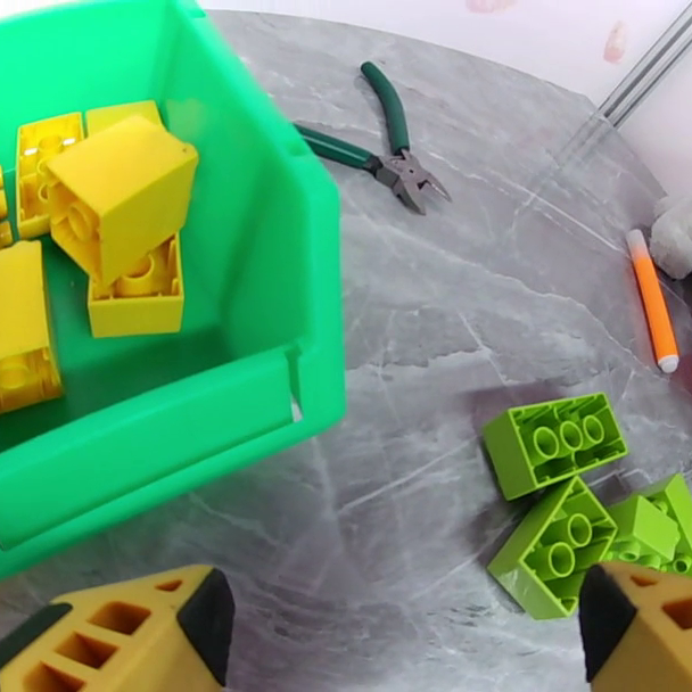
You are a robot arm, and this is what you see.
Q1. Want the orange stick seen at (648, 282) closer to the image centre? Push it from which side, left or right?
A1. Right

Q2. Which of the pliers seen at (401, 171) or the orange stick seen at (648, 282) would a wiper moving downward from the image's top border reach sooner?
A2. The pliers

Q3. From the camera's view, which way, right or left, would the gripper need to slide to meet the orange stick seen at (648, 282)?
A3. Right

